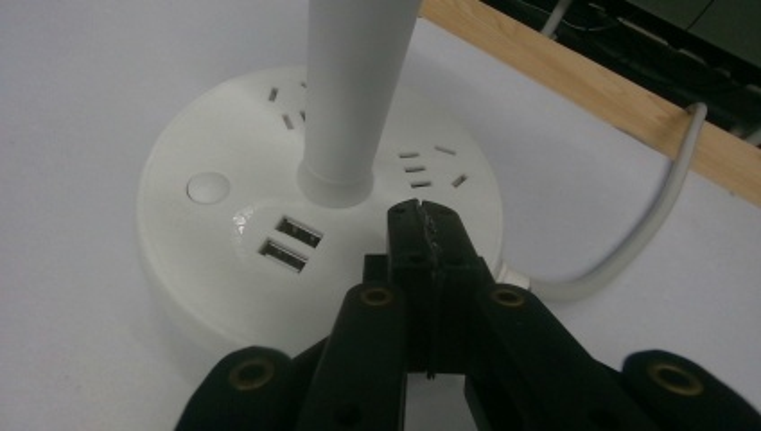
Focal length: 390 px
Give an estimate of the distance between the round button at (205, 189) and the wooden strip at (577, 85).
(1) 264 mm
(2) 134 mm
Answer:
(1)
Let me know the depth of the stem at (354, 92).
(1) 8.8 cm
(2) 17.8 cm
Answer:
(1)
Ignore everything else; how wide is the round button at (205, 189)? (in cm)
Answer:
1.2 cm.
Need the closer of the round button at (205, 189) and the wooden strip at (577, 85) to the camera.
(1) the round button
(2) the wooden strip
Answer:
(1)
